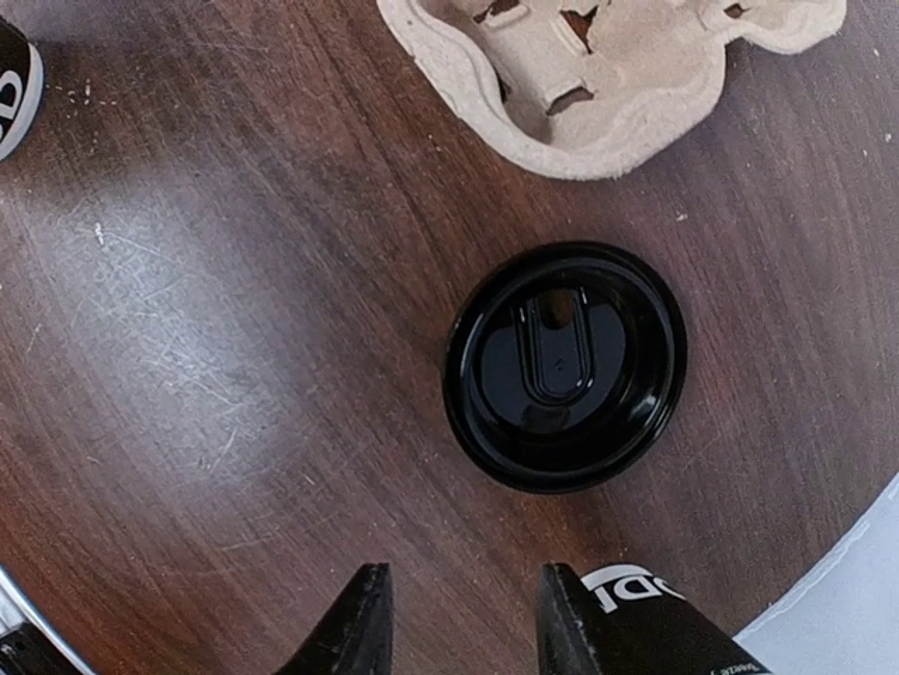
Q1. I want to touch the black lid seen at (566, 357). How should I move, in my own frame?
A1. Shift 38 mm right, 11 mm up and 90 mm forward.

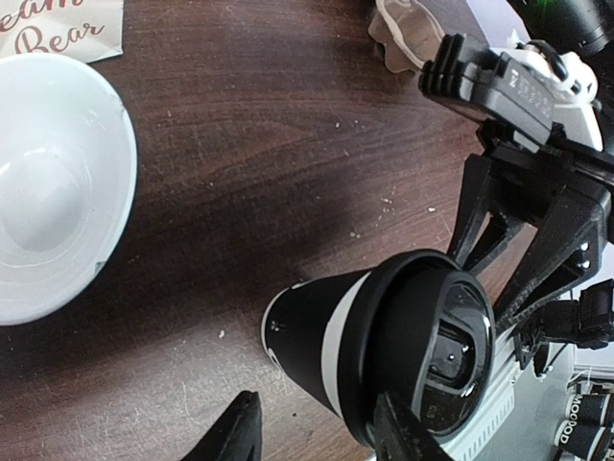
Q2. I want to touch the white bowl seen at (67, 133). How should I move, in my own frame?
A2. Shift 128 mm left, 84 mm up and 72 mm forward.

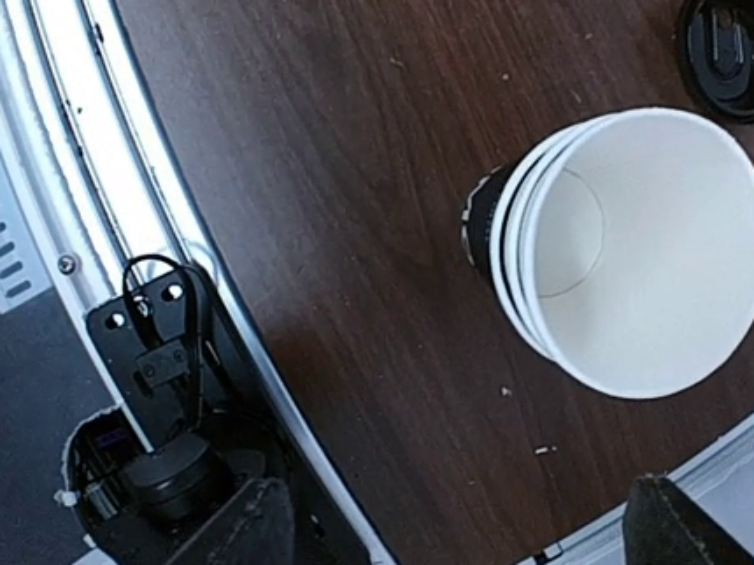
Q3. I want to touch the round glossy black plastic lid seen at (733, 27). How should I move, in my own frame?
A3. Shift 170 mm right, 52 mm up and 276 mm forward.

